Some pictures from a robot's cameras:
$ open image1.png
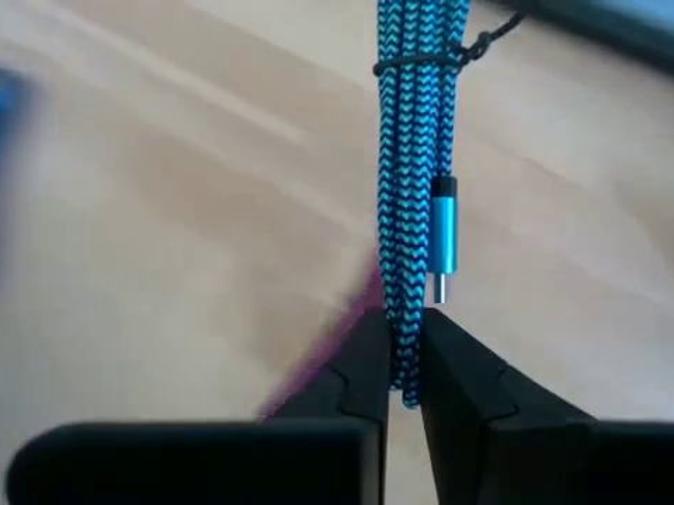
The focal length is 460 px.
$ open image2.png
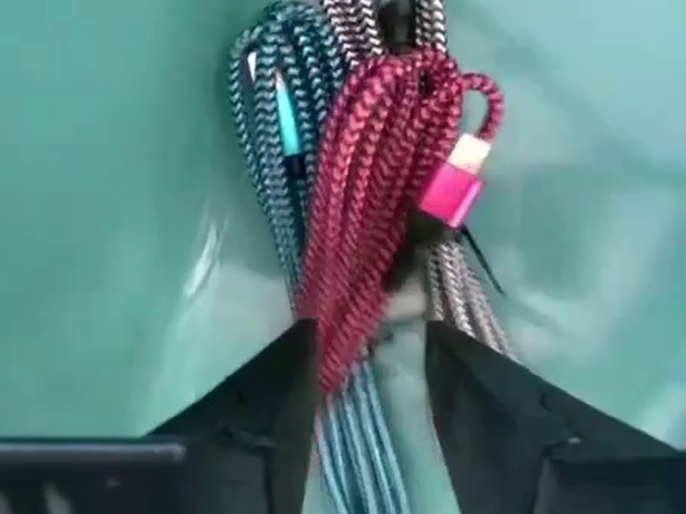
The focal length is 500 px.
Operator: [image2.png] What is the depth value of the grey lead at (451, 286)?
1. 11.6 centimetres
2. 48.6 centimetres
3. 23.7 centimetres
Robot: 1
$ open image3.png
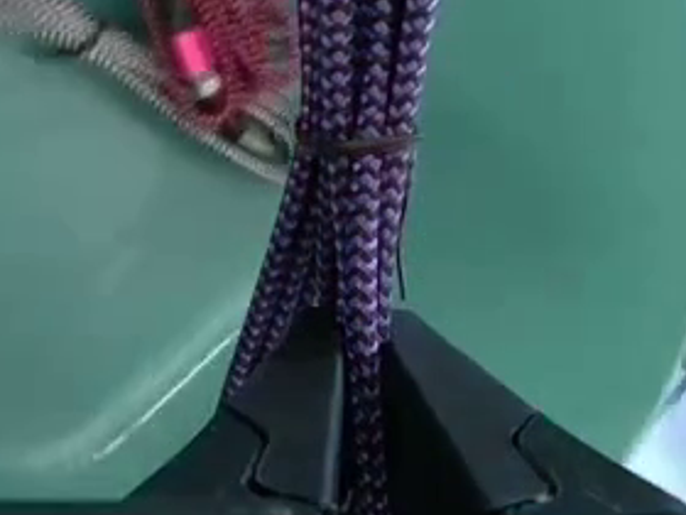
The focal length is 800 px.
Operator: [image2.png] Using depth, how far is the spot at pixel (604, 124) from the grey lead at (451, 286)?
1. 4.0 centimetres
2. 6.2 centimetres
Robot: 2
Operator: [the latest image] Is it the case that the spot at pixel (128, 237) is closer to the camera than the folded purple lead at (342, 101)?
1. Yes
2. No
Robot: 2
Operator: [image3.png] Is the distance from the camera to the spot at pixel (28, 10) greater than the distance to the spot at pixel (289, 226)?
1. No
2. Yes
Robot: 2
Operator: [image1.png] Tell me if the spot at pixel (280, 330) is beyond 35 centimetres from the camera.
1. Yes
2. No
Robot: 2
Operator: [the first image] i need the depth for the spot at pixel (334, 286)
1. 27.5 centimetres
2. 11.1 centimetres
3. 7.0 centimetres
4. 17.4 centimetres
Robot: 1
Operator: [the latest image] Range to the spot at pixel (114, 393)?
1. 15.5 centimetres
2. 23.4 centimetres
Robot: 2
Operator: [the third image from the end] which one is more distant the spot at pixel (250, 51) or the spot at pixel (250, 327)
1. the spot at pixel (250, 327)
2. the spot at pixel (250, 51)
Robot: 2
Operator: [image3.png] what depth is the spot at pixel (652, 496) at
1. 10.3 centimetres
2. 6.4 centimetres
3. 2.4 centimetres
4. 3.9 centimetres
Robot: 2
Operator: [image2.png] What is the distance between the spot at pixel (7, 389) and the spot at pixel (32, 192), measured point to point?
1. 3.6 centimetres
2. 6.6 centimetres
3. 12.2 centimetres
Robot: 2
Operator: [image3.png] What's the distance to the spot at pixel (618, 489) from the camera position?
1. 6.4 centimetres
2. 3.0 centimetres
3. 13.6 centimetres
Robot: 1
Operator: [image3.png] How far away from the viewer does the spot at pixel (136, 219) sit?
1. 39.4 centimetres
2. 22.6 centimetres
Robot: 2
